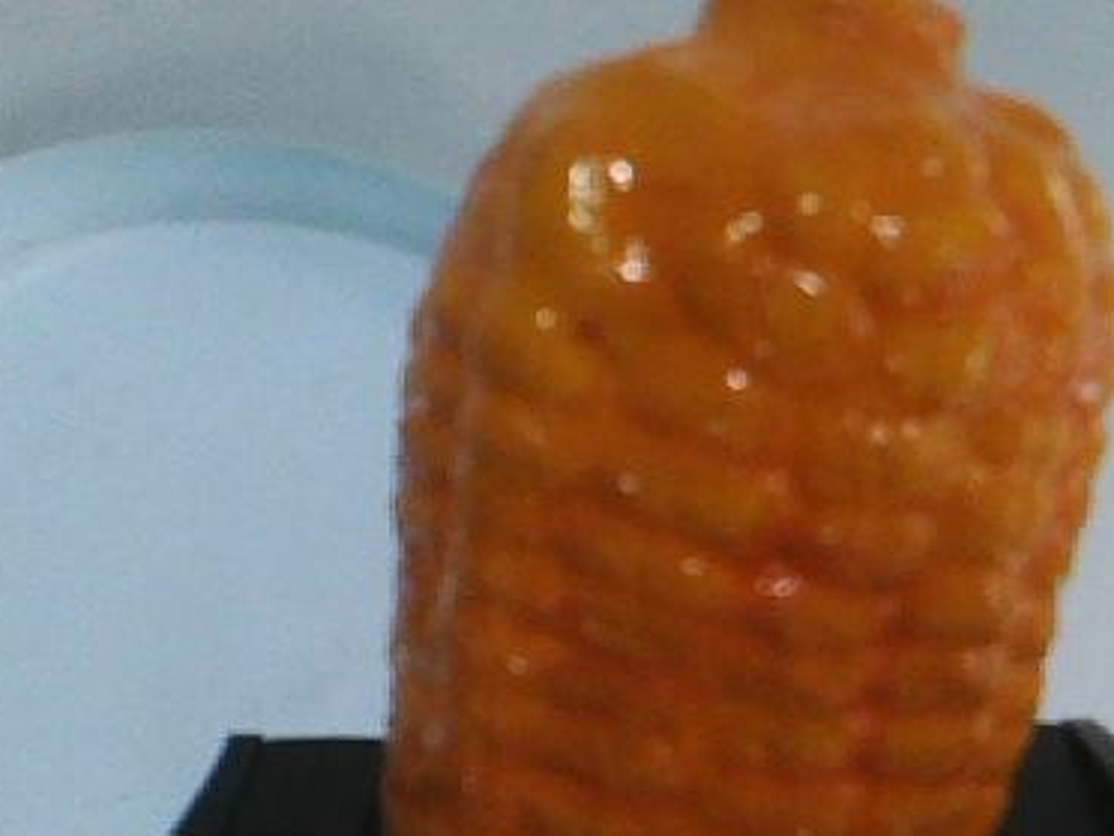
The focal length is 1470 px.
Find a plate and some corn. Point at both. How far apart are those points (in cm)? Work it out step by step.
Plate: at (40, 480), depth: about 24.5 cm
Corn: at (759, 382), depth: about 7.7 cm
Offset in the image plane: about 10.6 cm
Depth offset = 24.5 - 7.7 = 16.8 cm
Straight-line distance = sqrt(offset in the image plane^2 + depth offset^2) = sqrt(10.6^2 + 16.8^2) = 19.9 cm
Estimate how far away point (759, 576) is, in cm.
8.0
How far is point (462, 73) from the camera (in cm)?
23.2
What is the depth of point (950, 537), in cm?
8.1
